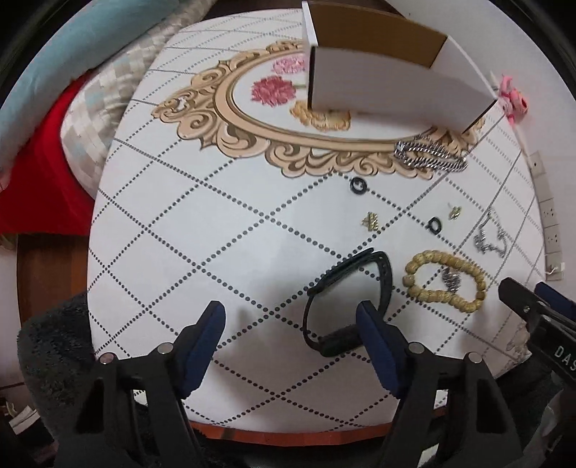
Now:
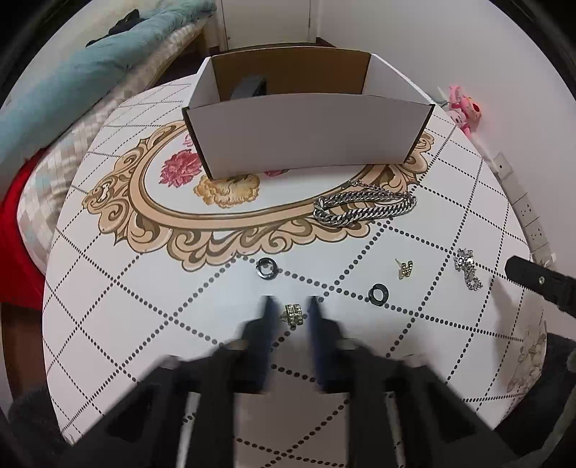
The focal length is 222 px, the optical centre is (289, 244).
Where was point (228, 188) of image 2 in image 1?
[323, 116]
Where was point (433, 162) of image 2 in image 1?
[482, 139]
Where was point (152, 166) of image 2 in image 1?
[240, 85]
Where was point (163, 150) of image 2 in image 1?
[249, 73]
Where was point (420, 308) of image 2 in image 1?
[460, 246]
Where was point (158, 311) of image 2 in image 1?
[254, 210]
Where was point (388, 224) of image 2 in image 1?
[445, 175]
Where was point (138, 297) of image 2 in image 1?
[230, 197]
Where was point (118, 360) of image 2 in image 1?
[196, 259]
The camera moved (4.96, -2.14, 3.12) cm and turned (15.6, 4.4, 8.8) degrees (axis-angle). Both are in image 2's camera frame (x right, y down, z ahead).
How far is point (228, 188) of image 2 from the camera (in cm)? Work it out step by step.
Same point in image 1: (323, 116)
Lens distortion: too large to triangulate
Depth ≈ 16.3 cm
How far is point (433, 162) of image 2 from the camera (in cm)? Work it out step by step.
Same point in image 1: (482, 139)
Lens distortion: too large to triangulate
Depth ≈ 18.5 cm
